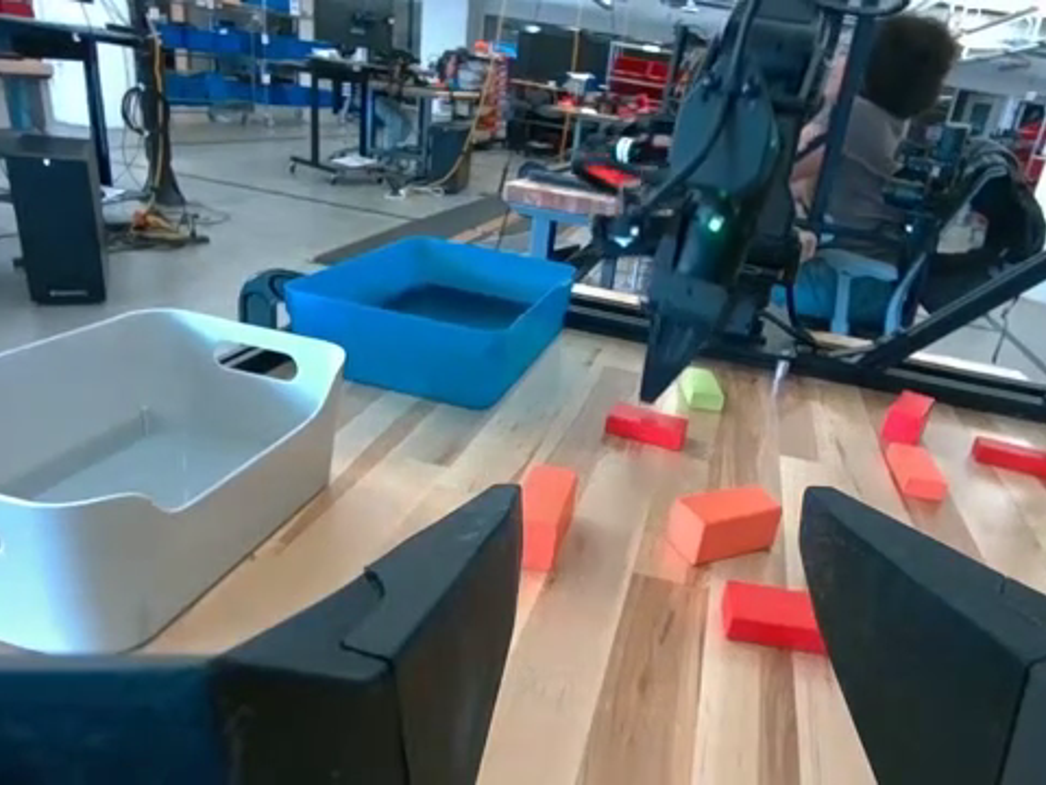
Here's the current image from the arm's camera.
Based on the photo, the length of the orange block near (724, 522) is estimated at 2.7 inches.
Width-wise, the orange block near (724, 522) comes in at 1.5 inches.
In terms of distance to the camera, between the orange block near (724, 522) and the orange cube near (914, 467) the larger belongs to the orange cube.
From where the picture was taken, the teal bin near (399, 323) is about 20.8 inches away.
